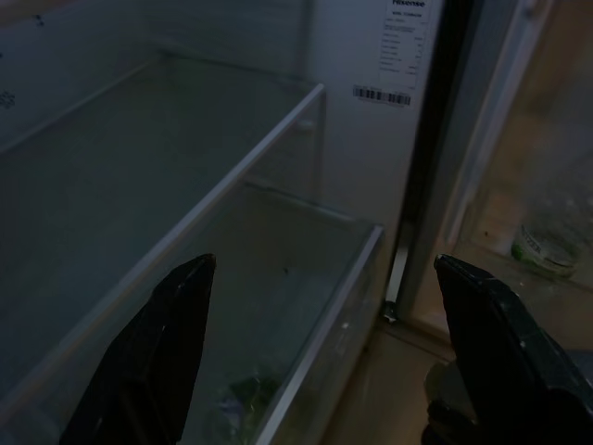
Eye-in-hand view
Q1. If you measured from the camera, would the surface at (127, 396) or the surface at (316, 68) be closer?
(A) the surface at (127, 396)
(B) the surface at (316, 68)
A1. A

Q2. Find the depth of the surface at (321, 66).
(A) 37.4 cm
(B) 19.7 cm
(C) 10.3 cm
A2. A

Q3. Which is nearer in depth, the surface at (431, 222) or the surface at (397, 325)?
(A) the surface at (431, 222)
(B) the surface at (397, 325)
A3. A

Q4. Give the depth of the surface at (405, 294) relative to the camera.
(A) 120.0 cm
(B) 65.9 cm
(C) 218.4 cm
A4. B

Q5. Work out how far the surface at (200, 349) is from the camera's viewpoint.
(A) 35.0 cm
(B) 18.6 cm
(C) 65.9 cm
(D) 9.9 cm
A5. D

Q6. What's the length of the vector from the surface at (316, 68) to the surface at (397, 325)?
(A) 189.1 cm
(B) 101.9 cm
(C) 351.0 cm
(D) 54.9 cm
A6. D

